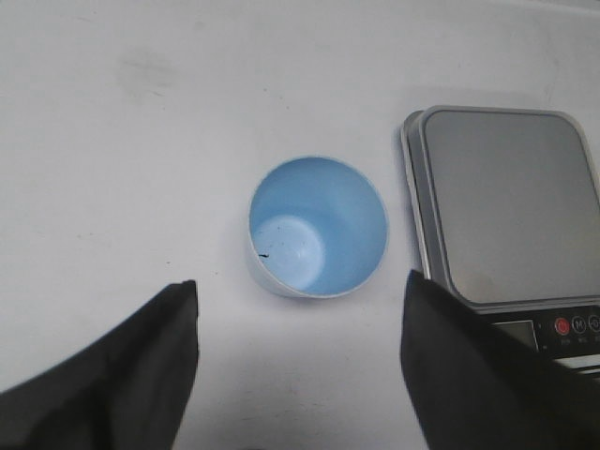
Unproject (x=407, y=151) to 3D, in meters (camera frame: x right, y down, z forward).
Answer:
(0.078, -0.039, 0.336)

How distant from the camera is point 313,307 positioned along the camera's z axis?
1.006 ft

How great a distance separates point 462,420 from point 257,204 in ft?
0.664

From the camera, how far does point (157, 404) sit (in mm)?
89

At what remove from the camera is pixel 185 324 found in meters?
0.105

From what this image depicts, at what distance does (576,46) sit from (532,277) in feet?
0.870

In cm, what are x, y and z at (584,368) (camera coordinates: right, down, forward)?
(19.3, 11.2, 31.5)

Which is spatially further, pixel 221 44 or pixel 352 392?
pixel 221 44

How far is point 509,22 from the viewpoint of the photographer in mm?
430

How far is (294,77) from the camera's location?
353 mm

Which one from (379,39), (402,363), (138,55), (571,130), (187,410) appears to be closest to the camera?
(402,363)

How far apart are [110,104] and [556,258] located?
319 millimetres

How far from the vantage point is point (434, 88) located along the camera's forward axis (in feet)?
1.255

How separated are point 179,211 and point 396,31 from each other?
0.238 meters

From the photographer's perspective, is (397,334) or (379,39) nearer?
(397,334)

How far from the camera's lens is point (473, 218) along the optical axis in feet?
1.012

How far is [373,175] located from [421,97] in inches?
3.33

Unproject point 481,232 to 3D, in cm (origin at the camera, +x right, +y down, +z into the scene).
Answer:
(12.0, 1.9, 30.7)

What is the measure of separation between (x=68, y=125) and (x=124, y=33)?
8.0 centimetres

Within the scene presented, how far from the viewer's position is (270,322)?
296mm

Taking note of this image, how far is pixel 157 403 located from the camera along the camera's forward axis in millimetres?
89

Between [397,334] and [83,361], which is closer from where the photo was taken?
[83,361]

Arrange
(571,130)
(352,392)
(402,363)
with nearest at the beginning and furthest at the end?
(402,363) → (352,392) → (571,130)
